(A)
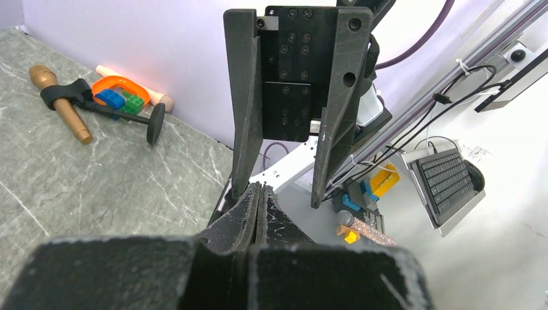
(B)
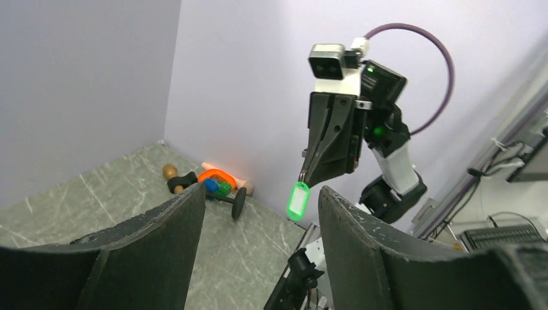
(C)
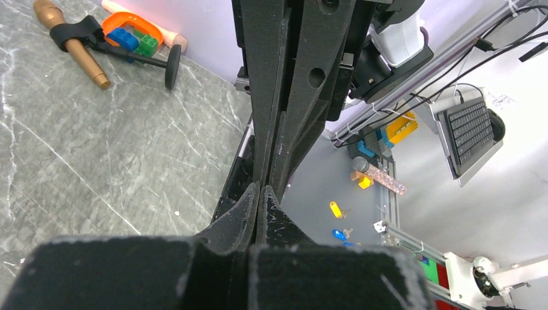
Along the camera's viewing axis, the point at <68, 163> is 52 centimetres out.
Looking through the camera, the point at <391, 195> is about 96 centimetres away.
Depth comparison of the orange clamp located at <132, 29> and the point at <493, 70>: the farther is the point at <493, 70>.
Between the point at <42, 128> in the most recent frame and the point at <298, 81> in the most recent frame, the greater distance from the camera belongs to the point at <42, 128> in the most recent frame.
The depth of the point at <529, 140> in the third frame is 102 centimetres.
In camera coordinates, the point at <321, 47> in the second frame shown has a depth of 34 centimetres.
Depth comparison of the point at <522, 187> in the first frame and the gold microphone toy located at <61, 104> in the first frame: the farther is the point at <522, 187> in the first frame.
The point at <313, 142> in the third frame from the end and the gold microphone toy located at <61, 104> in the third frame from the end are 58 centimetres apart.
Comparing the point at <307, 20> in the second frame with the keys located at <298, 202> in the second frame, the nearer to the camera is the keys located at <298, 202> in the second frame.
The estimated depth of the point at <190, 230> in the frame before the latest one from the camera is 12 centimetres.
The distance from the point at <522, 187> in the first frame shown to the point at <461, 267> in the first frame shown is 56 centimetres.
